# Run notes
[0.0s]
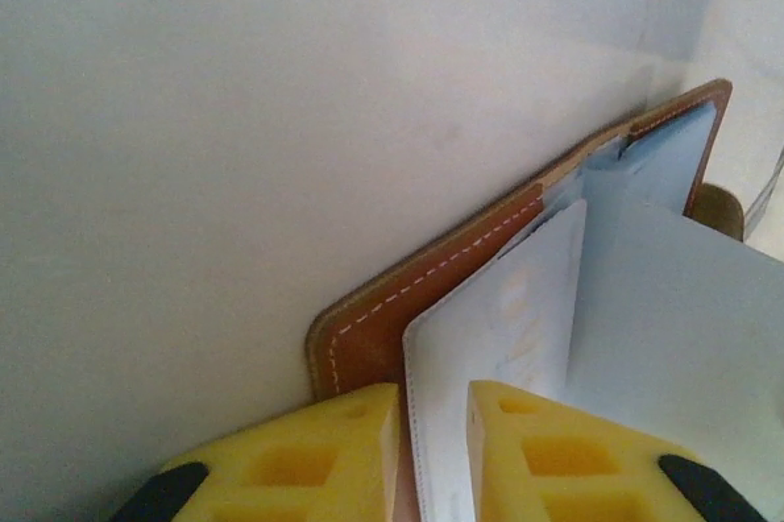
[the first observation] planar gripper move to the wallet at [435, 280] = 0 cm right / 2 cm up
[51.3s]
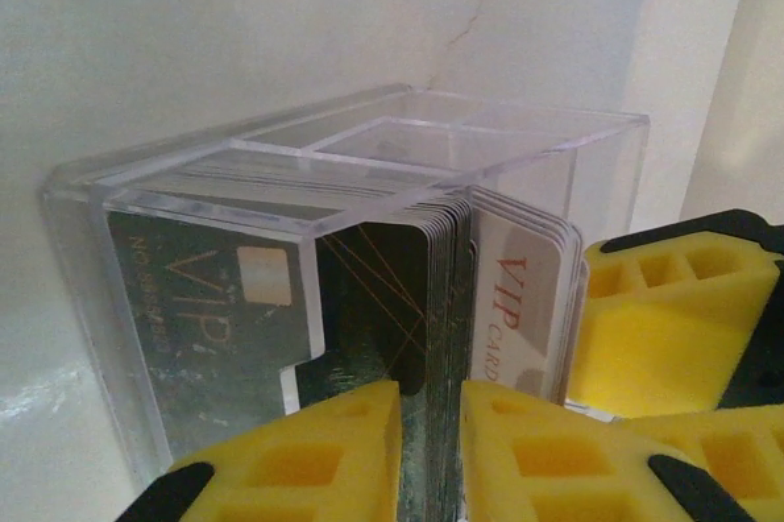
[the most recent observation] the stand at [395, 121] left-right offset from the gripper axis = 1 cm left
